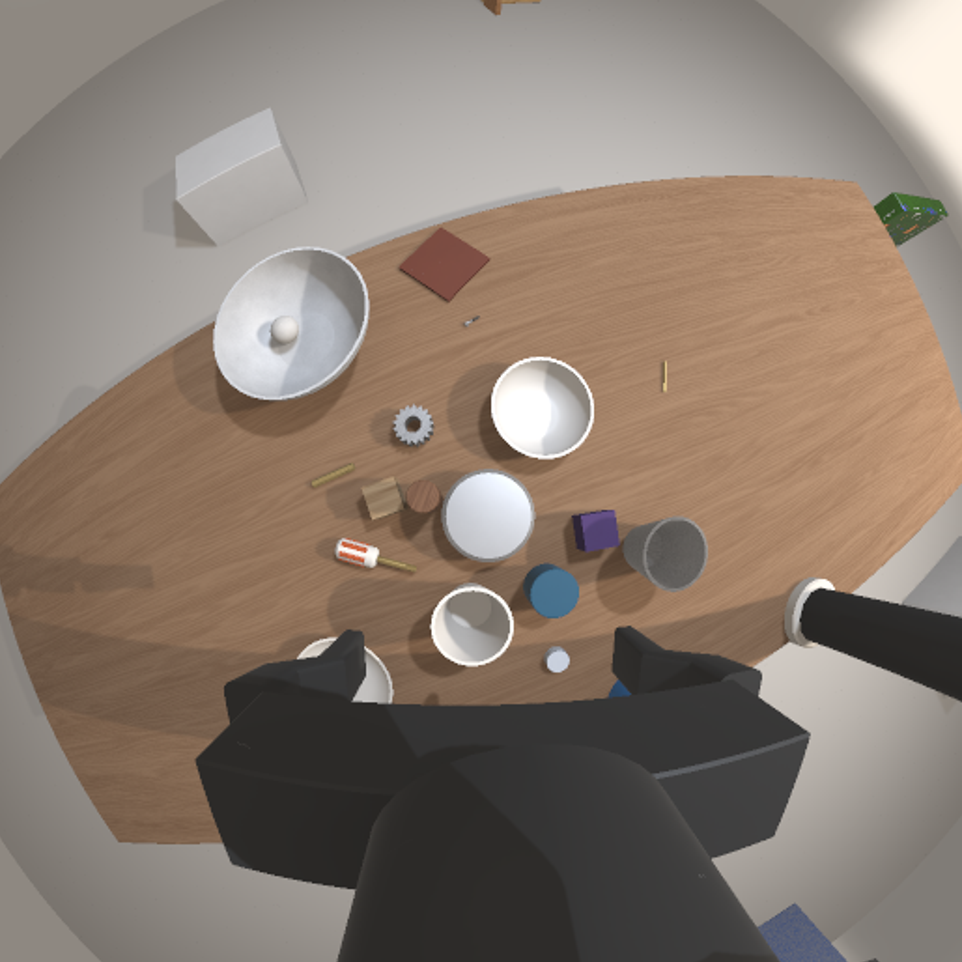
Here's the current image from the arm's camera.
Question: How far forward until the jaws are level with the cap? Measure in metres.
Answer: 0.245

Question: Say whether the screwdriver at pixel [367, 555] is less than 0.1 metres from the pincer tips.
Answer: no

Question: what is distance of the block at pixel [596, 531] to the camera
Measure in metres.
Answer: 0.394

